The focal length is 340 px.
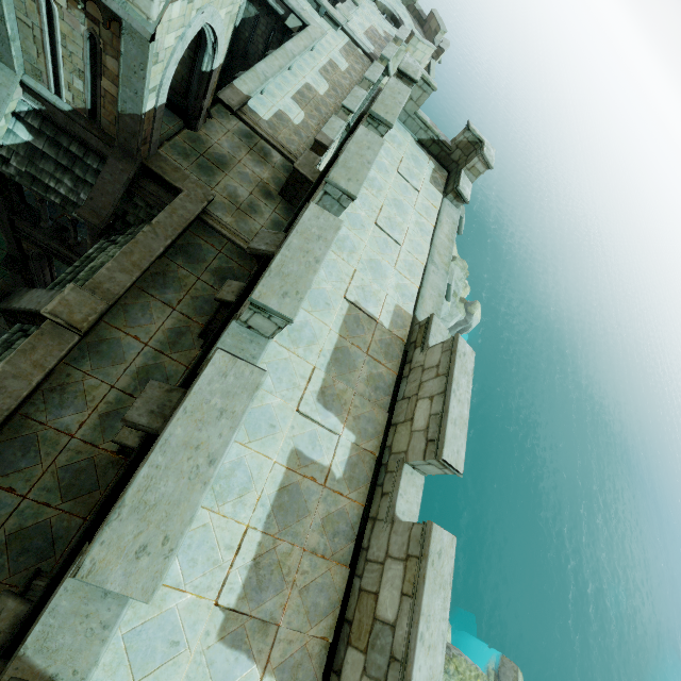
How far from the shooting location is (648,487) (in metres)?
76.8

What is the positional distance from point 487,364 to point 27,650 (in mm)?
58615

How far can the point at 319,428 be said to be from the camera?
5.64 m

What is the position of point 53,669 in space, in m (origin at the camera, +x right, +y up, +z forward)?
(-2.41, -2.76, 2.86)

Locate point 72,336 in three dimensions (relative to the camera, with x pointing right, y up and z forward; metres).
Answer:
(-5.96, 0.08, 7.58)

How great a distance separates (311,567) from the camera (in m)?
4.78

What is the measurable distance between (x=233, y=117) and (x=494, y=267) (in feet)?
227

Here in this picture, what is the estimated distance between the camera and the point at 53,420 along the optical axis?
24.4ft

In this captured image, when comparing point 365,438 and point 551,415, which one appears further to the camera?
point 551,415

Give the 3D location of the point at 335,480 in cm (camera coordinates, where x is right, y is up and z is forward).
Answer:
(-8, -224, 546)

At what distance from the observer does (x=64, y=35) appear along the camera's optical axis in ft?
25.9

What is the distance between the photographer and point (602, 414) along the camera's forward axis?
77875 millimetres

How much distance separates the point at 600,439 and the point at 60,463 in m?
95.2

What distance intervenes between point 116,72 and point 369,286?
26.5 feet

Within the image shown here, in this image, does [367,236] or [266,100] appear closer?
[367,236]

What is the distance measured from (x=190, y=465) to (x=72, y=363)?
6825 millimetres

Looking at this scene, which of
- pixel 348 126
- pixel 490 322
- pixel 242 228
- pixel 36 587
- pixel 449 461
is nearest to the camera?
pixel 449 461

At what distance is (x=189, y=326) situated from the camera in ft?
32.0

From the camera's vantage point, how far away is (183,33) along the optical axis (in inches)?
314

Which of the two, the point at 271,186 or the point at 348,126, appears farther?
the point at 348,126

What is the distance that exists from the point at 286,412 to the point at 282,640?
2.86 metres

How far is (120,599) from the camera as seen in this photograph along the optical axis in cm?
320

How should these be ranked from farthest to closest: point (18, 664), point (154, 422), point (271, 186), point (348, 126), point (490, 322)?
point (490, 322) > point (348, 126) > point (271, 186) > point (154, 422) > point (18, 664)
